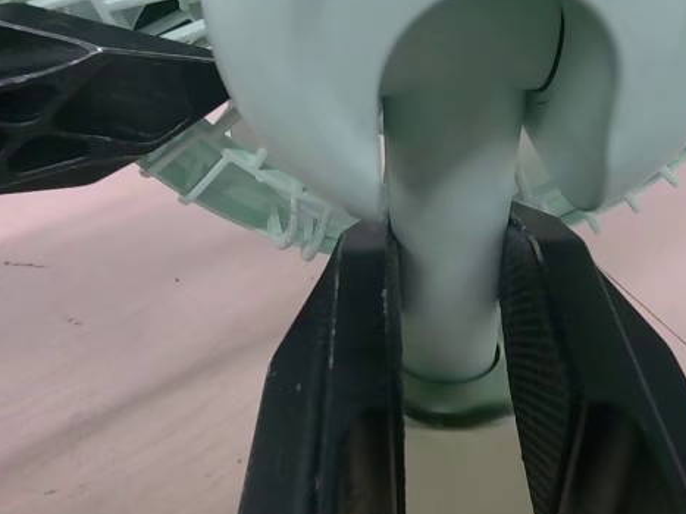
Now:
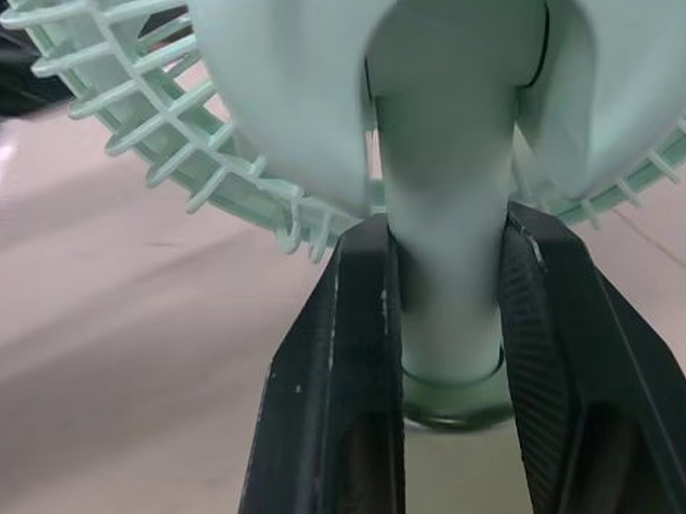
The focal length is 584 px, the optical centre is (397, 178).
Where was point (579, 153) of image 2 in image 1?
moved
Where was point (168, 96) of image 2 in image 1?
moved
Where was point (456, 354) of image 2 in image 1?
moved
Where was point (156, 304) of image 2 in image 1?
[15, 348]
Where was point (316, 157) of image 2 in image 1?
moved
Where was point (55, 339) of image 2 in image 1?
out of view
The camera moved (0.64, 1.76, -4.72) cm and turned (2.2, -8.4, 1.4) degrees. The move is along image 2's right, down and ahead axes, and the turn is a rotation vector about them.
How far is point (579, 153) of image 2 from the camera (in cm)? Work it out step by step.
In image 1: it moved, so can't triangulate
Depth by eye ≈ 6.4 cm
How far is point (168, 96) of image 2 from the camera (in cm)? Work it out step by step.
In image 1: it moved, so can't triangulate
Depth by eye ≈ 9.2 cm
